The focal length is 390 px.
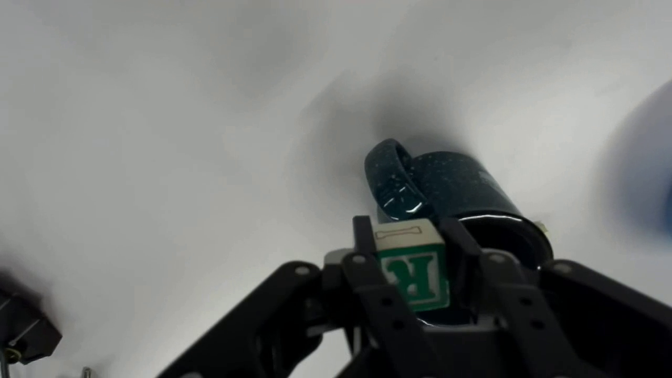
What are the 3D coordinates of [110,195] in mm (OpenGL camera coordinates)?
(-185, -3, -312)

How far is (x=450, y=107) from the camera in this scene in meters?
0.280

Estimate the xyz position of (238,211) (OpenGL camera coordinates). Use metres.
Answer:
(-0.084, -0.016, -0.324)

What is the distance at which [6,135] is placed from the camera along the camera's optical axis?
0.282m

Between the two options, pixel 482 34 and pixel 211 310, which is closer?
pixel 482 34

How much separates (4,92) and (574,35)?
38.7 cm

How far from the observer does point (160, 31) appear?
0.247m

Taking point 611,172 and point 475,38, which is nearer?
point 475,38

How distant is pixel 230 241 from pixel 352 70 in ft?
0.596

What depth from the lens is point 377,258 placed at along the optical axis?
14.0cm

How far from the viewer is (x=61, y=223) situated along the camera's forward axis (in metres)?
0.326

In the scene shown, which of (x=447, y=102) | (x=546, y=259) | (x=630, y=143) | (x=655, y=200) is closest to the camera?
(x=546, y=259)

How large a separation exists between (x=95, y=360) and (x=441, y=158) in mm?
429

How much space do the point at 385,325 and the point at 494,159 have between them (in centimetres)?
24.9

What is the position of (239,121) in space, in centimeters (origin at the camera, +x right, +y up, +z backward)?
(-7.2, 5.2, -28.1)

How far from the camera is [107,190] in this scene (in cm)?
31.0

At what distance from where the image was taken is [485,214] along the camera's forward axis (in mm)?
212

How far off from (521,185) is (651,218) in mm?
129

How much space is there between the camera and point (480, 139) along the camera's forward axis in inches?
11.56

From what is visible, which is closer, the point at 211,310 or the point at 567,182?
the point at 567,182

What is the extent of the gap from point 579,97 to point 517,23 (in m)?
0.076

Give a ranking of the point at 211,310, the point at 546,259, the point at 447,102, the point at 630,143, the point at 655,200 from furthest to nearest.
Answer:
the point at 211,310
the point at 655,200
the point at 630,143
the point at 447,102
the point at 546,259

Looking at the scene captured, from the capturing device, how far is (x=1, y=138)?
0.929 ft
